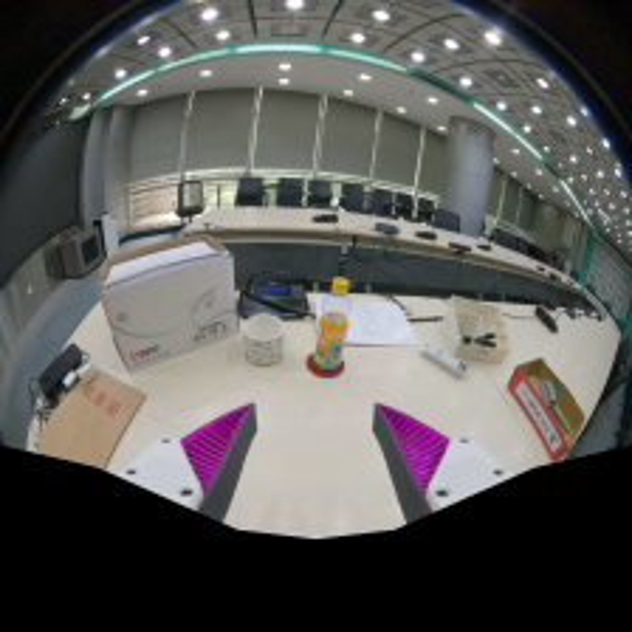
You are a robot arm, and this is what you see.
**Question:** What's the camera's distance to the spot at pixel column 165, row 314? Roughly is fine.
**Answer:** Around 0.45 metres.

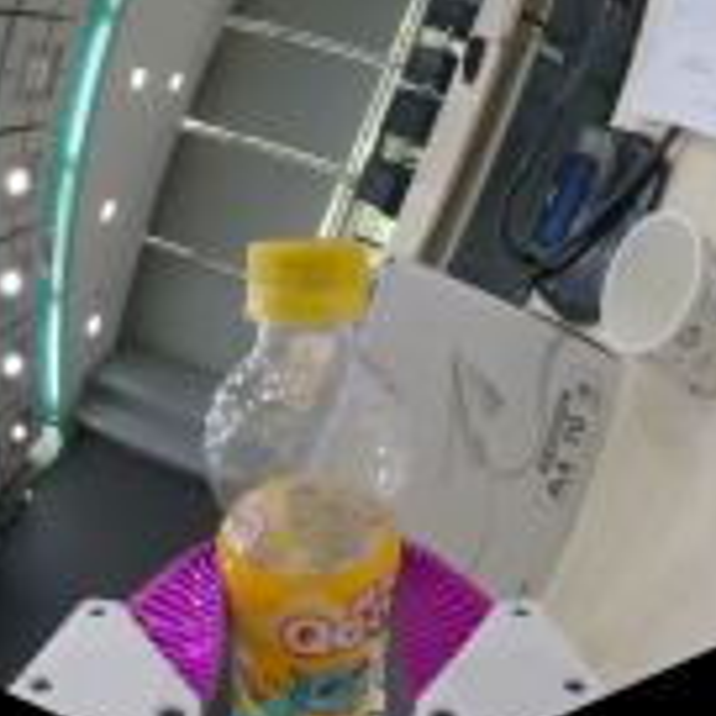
**Question:** What's the camera's distance to the spot at pixel column 402, row 292? Roughly is fine.
**Answer:** Around 0.30 metres.

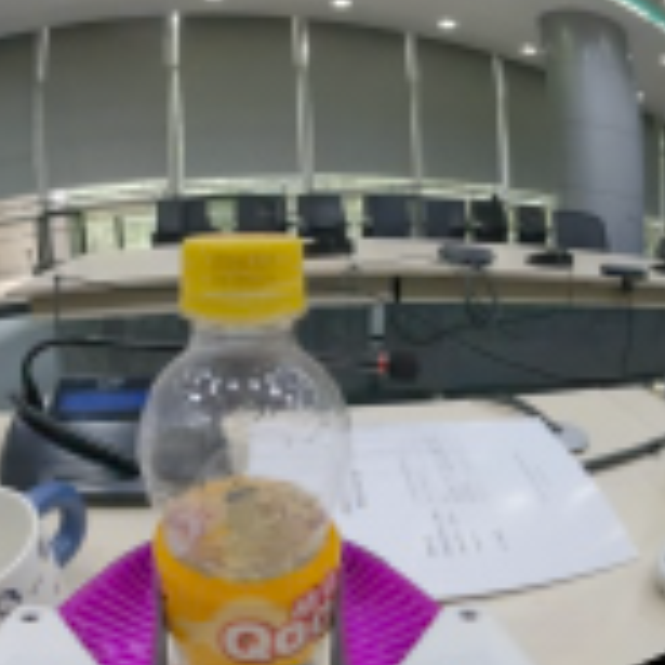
**Question:** What's the camera's distance to the spot at pixel column 132, row 397? Roughly is fine.
**Answer:** Around 0.39 metres.

